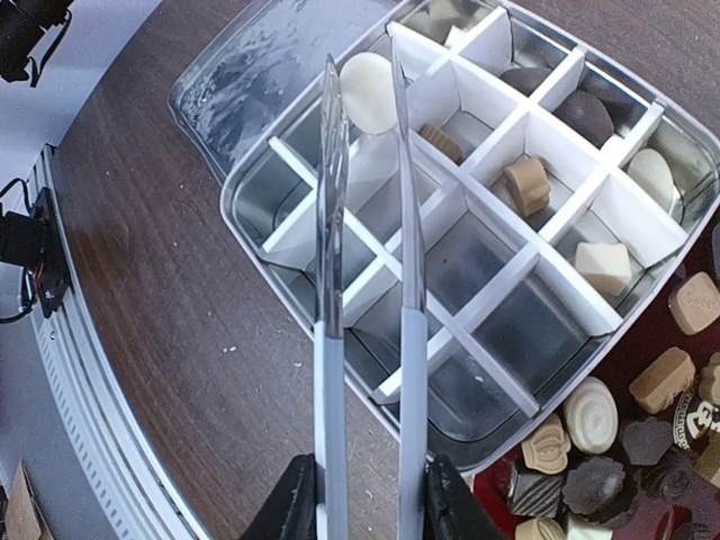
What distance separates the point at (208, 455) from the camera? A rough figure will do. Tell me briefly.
23 cm.
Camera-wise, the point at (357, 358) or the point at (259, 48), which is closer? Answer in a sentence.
That's the point at (357, 358).
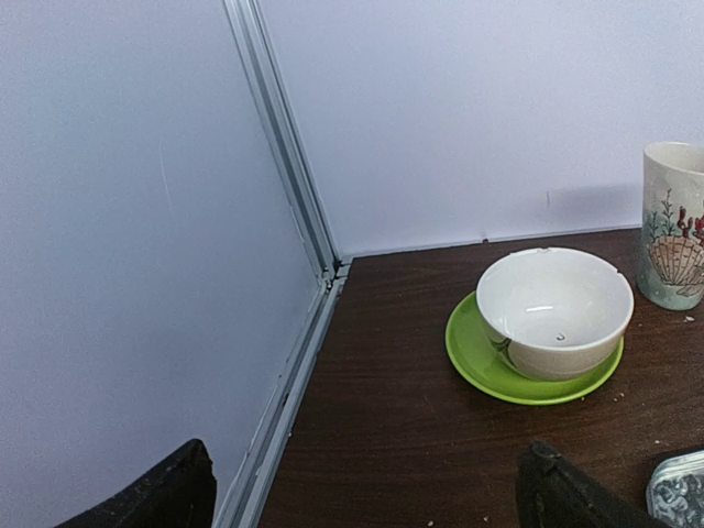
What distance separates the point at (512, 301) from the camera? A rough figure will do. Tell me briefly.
28 cm.
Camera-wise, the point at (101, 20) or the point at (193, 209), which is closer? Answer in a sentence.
That's the point at (101, 20).
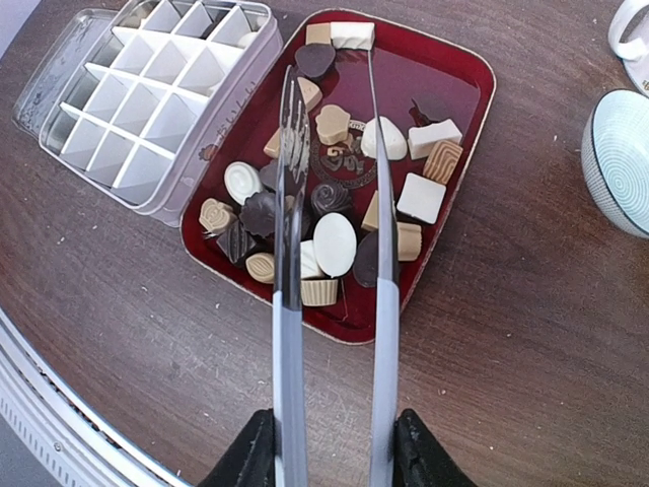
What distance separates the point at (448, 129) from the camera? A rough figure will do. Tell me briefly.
22 cm.
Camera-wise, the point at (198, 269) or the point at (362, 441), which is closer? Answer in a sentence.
That's the point at (362, 441).
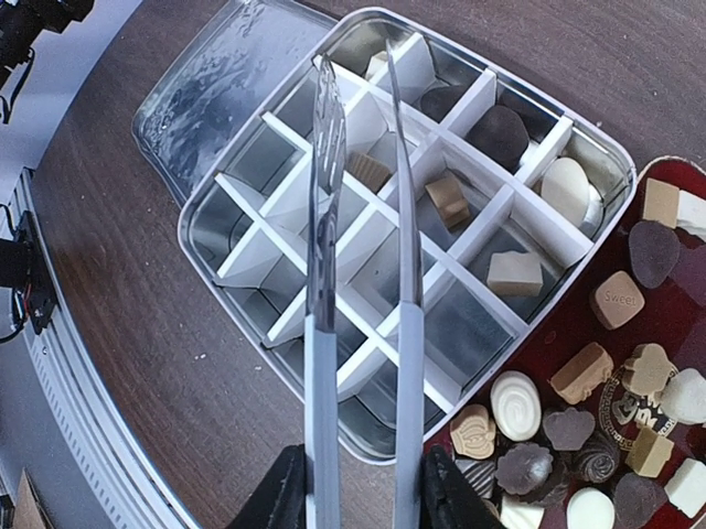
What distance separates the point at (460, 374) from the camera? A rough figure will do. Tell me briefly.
19 cm.
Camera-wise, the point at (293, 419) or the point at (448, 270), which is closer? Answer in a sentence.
That's the point at (448, 270).
